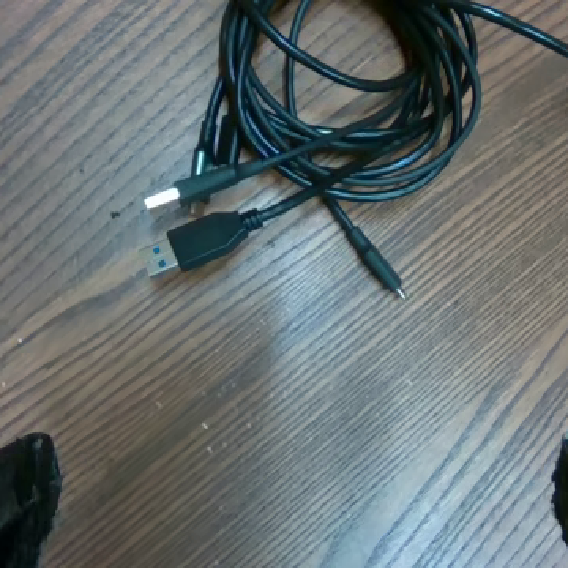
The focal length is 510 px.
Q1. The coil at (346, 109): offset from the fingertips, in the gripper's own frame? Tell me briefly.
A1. Move 15 mm right, 39 mm up and 189 mm forward.

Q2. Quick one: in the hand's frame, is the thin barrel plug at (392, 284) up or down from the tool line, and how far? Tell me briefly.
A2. Move the gripper 33 mm down.

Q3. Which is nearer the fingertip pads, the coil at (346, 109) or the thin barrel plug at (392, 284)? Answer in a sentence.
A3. Checking the coil at (346, 109) against the thin barrel plug at (392, 284), the one nearer my gripper is the thin barrel plug.

